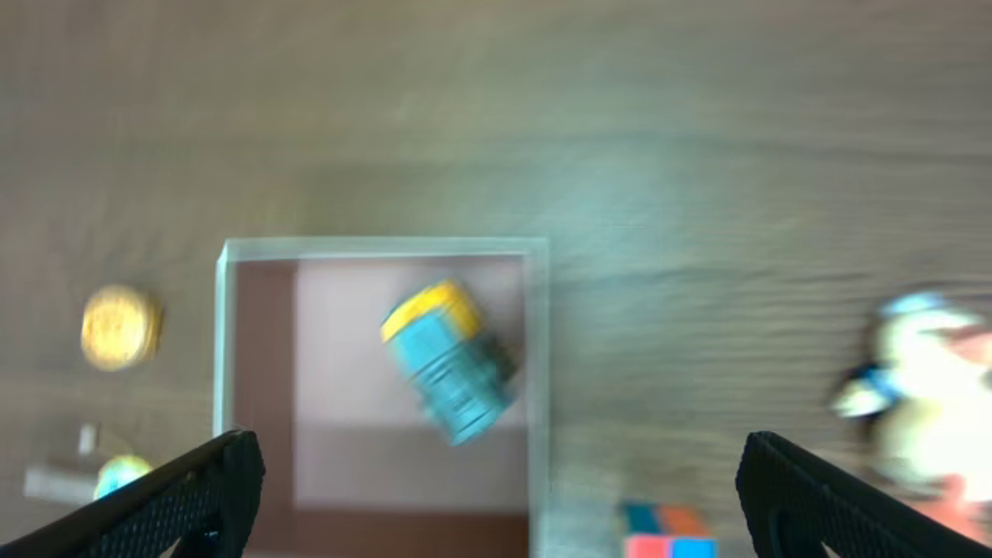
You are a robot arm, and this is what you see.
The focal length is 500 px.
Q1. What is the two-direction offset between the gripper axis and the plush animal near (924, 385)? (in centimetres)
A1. Right: 25.9 centimetres, down: 11.2 centimetres

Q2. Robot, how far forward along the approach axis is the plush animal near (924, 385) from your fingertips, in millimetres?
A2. 176 millimetres

